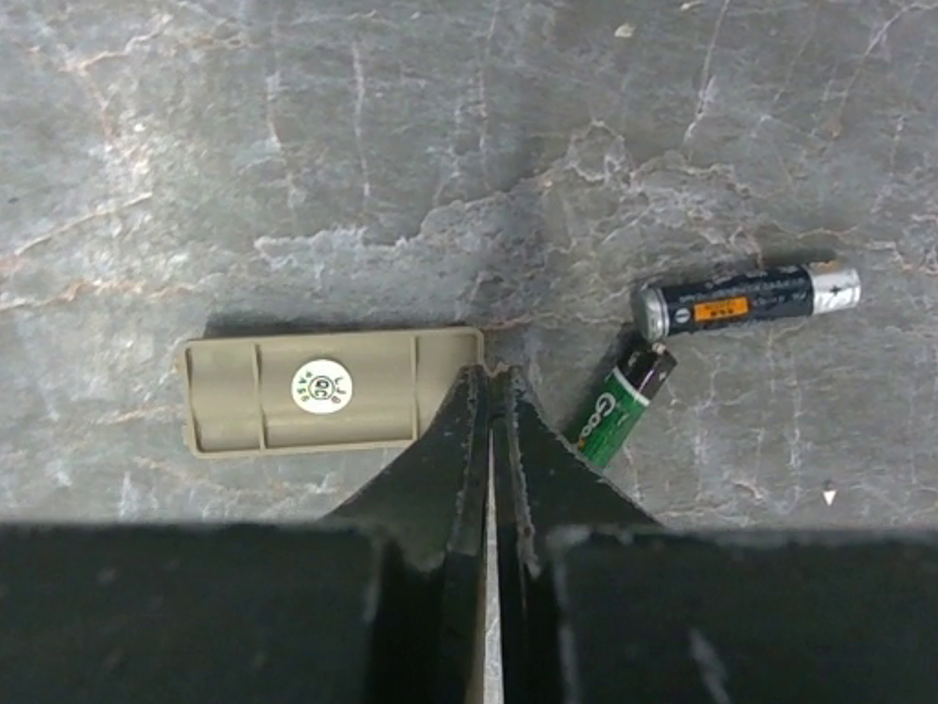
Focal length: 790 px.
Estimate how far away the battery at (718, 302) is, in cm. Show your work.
True size ≈ 4.3 cm
Edges: (634, 316), (857, 281)
Apparent size = √((857 - 634)² + (316 - 281)²) = 226 px
Distance = focal length · true size / apparent size = 790 · 4.3 / 226 = 15.0 cm
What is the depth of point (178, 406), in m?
0.154
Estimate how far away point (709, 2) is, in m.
0.141
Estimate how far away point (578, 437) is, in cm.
16.4
